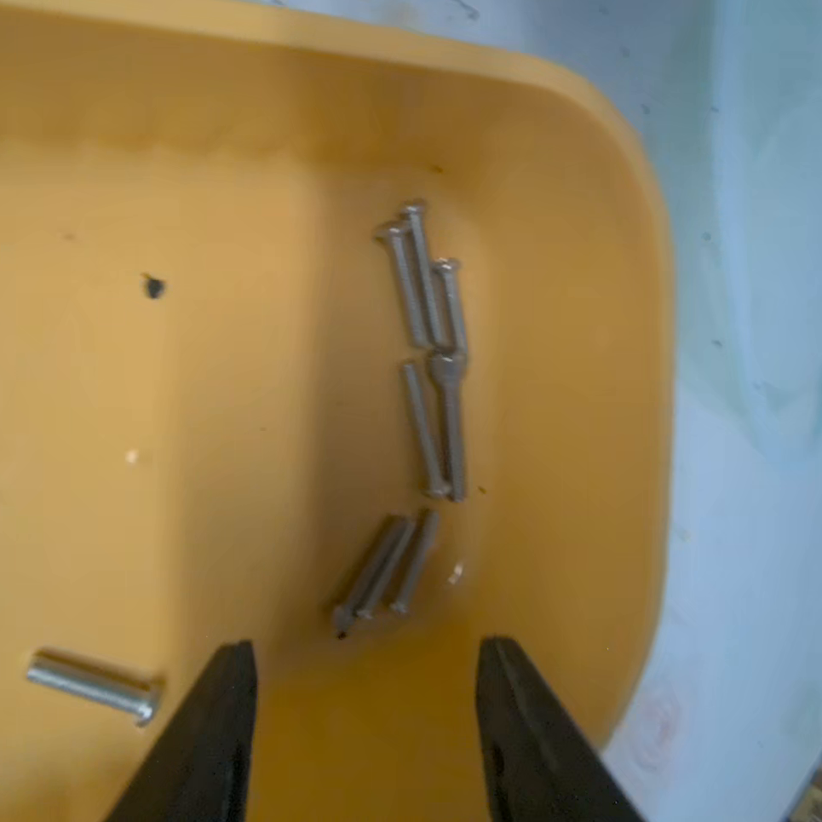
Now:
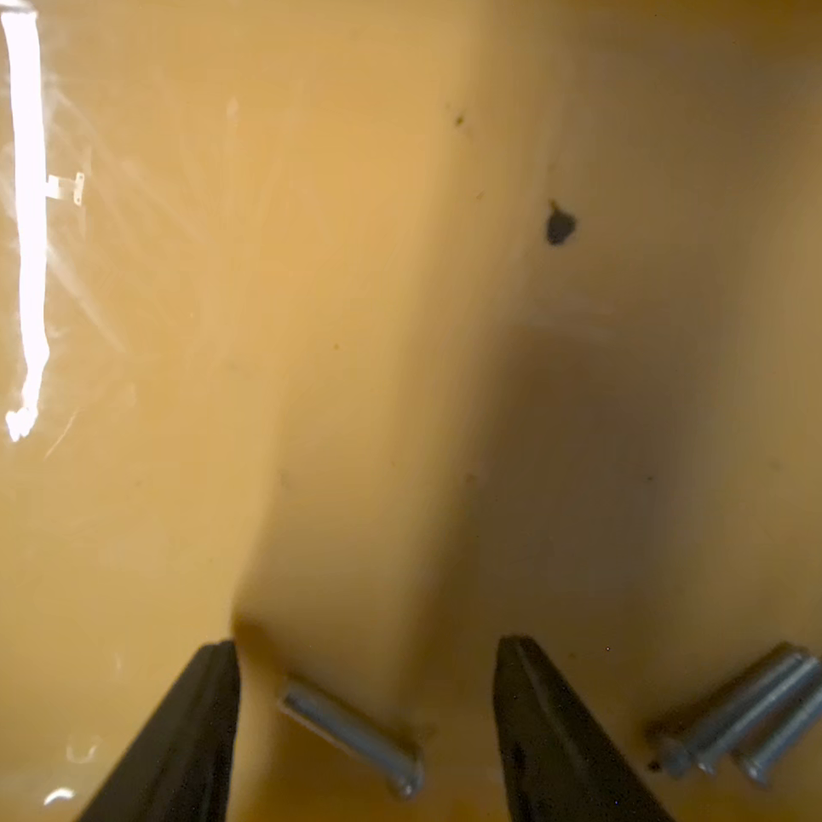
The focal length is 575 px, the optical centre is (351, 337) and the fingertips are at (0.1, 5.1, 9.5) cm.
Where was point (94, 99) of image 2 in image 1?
out of view
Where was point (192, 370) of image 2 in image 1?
out of view
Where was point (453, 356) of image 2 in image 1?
[106, 373]
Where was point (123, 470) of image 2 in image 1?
out of view
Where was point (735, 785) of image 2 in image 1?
[390, 621]
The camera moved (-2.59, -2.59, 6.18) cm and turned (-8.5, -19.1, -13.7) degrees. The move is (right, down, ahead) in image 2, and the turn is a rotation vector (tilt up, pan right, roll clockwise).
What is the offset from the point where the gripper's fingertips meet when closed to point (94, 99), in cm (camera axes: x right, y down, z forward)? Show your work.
Match in image 1: out of view, so can't triangulate
Estimated depth: about 7.7 cm
Right of the camera: about -3.5 cm
Down from the camera: about -3.0 cm
From the fingertips = (right, down, depth) - fingertips = (-3.5, -3.0, 7.7) - (0.1, 5.1, 9.5) = (-3.6, -8.1, -1.8) cm
Between the fingers? no
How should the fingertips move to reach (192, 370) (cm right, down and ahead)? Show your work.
Match in image 1: out of view, so can't triangulate
Estimated depth: about 8.9 cm
Right of the camera = (x - centre x) * depth / focal length = (192 - 351) * 8.9 / 575 = -2.5 cm
Down from the camera = (y - centre y) * depth / focal length = (370 - 337) * 8.9 / 575 = 0.5 cm
From the fingertips = (right, down, depth) - fingertips = (-2.5, 0.5, 8.9) - (0.1, 5.1, 9.5) = (-2.6, -4.6, -0.6) cm
Between the fingers? no
